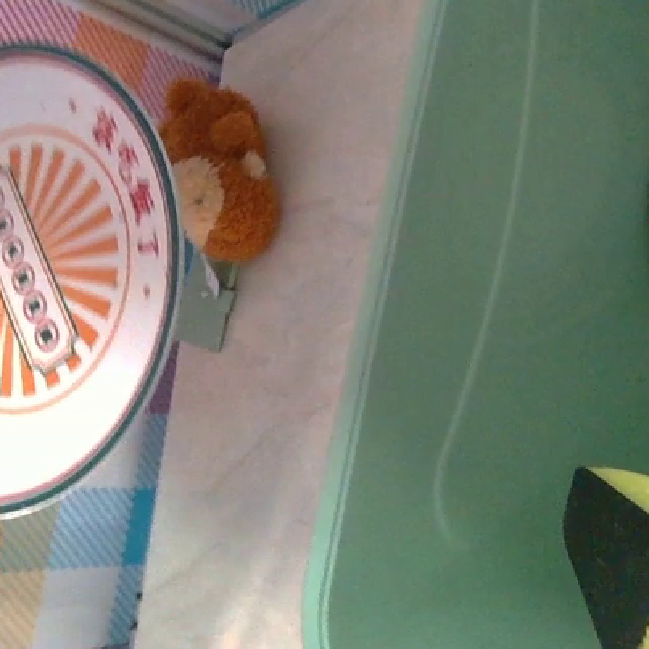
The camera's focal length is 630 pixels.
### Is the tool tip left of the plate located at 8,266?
Nope.

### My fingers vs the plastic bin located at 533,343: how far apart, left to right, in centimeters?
10.2 cm right.

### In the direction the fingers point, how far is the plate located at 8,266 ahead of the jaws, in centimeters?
15.6 cm.

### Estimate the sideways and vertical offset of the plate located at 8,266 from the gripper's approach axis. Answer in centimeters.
10.6 cm left / 3.9 cm down.

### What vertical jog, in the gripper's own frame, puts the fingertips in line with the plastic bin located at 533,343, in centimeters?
6.6 cm down.

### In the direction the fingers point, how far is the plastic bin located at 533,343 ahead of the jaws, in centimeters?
14.3 cm.

